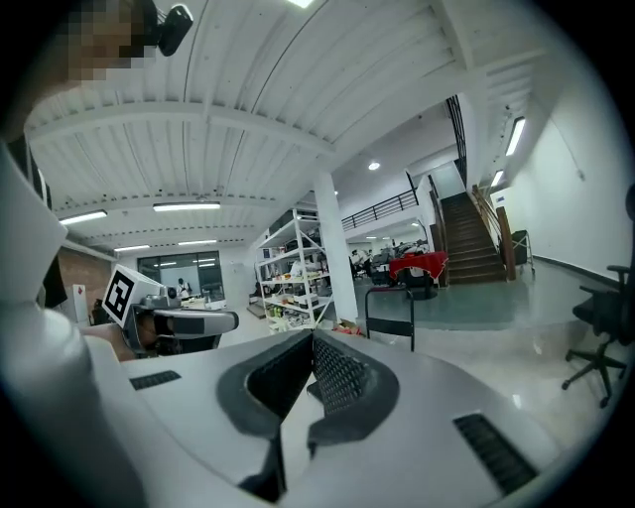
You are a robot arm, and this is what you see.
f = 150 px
What depth would a depth sensor at the camera report for the cart handle located at (388,311)? (in metres) Just the number.
2.21
Measure how far the surface at (235,191) and the cart handle located at (388,311) are from each other. (in metres) Just the number.
3.56
Could you estimate how far the surface at (436,248) is from the camera? (in metres) Just the number.
2.53
does the camera sit more than 10m from the surface at (221,233)
Yes or no?
No
Depth comparison between the surface at (235,191) and the surface at (190,223): which is farther?
surface at (190,223)
